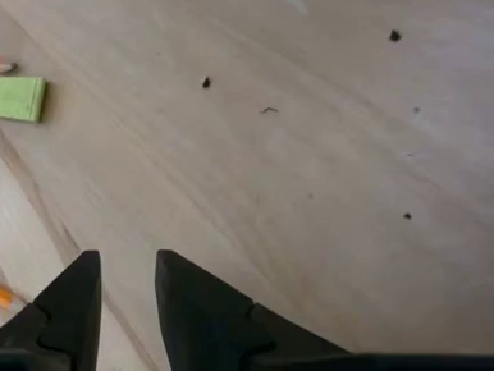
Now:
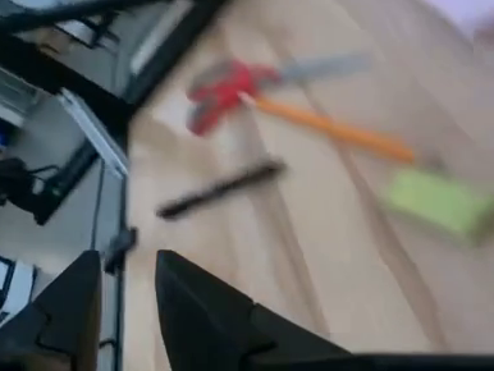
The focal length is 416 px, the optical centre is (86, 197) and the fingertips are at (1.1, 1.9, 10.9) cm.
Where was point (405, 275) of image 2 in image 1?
[23, 175]
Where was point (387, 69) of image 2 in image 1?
out of view
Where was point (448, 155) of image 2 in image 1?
[19, 57]
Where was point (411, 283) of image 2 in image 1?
[26, 181]
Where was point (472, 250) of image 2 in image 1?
[47, 131]
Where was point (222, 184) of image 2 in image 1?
out of view
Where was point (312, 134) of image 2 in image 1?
out of view
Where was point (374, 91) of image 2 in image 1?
out of view
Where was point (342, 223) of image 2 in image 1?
out of view
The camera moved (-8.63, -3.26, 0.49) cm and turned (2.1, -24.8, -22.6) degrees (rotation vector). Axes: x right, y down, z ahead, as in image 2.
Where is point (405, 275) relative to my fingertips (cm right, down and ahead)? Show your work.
Match in image 1: (23, 175)
Lens distortion: small
Without the rotation = (23, 175) rotated by (-2.1, 24.8, 22.6) degrees = (213, 203)
Parallax in x = 213 - 405 = -192 px
Pixels from centre = 213 - 86 = 127 px
Depth = (focal length * move right - pixels from centre * move ahead) / parallax = (416 * (-8.63) - 127 * 0.49) / (-192) = (-3590.08 - 62.23) / (-192) = -3652.31 / (-192) = 19.0 cm
Right of the camera ≈ 14.8 cm
Down from the camera ≈ 3.6 cm
From the fingertips = (right, down, depth) - fingertips = (14.8, 3.6, 19.0) - (1.1, 1.9, 10.9) = (13.7, 1.7, 8.1) cm
Between the fingers? no
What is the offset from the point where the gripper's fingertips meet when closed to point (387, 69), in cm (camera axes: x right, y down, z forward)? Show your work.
Match in image 1: out of view, so can't triangulate
Depth ≈ 24.2 cm
Right of the camera ≈ 17.8 cm
Down from the camera ≈ -7.5 cm
From the fingertips = (right, down, depth) - fingertips = (17.8, -7.5, 24.2) - (1.1, 1.9, 10.9) = (16.7, -9.4, 13.3) cm
Between the fingers? no
